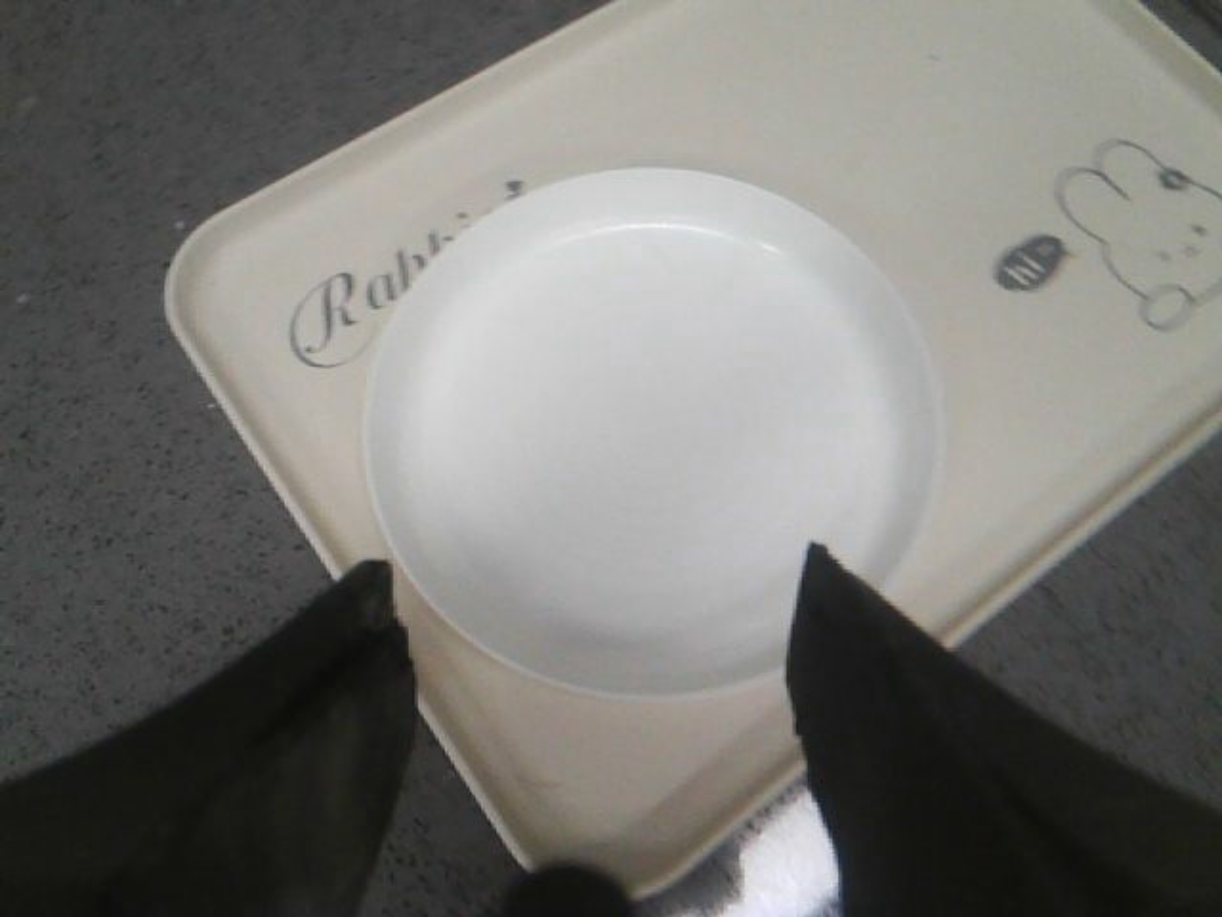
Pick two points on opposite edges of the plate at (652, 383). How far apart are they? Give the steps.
Actual span ~ 18.4 cm
Edge pixels: (435, 609), (861, 251)
Span in the image = sqrt((861 - 435)**2 + (609 - 251)**2) = 556 px
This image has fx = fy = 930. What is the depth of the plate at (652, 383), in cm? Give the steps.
Depth = focal length * actual span / span in the image = 930 * 18.4 / 556 = 30.8 cm
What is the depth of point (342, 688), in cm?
9.0
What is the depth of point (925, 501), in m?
0.29
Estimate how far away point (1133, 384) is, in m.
0.33
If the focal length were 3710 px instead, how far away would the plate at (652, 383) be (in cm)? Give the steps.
Depth = focal length * actual span / span in the image = 3710 * 18.4 / 556 = 122.8 cm
